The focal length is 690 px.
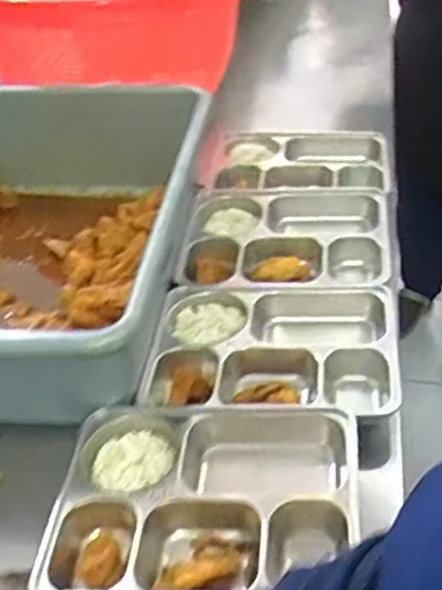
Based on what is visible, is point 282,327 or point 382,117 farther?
point 382,117

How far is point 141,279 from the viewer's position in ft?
2.509

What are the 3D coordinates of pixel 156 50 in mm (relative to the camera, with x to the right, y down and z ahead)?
(-133, -514, 1551)

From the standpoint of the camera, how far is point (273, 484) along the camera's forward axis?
2.424 ft

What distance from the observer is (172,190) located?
900 mm

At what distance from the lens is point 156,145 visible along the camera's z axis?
1.325 metres

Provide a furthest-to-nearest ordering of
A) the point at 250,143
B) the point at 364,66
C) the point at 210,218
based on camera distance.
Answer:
the point at 364,66 > the point at 250,143 > the point at 210,218

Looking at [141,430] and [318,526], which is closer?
[318,526]

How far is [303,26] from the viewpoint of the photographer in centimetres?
266.5

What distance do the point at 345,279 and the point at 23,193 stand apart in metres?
0.596

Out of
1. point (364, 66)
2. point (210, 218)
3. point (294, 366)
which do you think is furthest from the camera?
point (364, 66)

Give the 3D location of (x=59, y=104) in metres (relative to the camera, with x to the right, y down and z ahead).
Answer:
(-0.285, -0.334, 1.303)

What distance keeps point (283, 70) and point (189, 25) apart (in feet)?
3.909

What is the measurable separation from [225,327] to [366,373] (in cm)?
19.3

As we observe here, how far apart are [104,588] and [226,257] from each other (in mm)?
561

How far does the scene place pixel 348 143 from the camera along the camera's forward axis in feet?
4.563

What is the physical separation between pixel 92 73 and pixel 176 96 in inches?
22.72

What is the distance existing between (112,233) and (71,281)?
10.9cm

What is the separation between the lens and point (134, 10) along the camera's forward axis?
1.461 metres

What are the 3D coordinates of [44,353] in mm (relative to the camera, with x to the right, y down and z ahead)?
(-171, 59, 688)

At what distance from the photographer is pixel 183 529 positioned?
667 millimetres

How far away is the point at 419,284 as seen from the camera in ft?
9.243

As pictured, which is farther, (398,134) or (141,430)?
(398,134)
